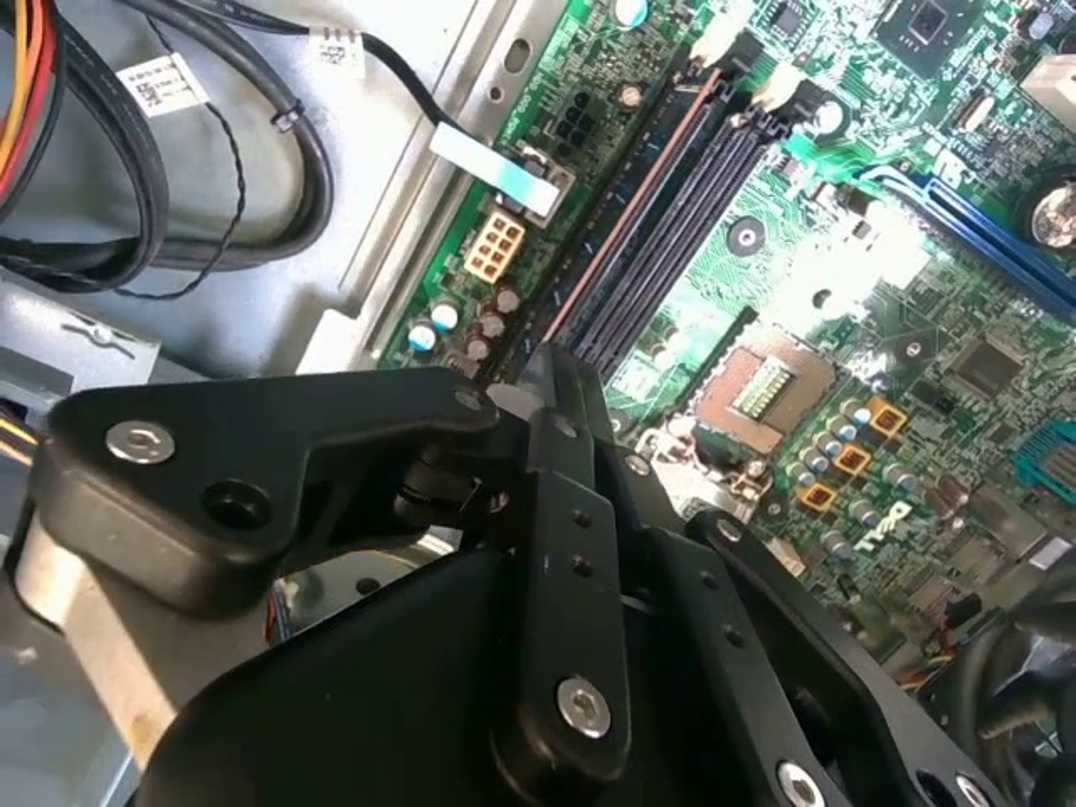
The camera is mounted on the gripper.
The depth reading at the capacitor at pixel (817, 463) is 9 inches.
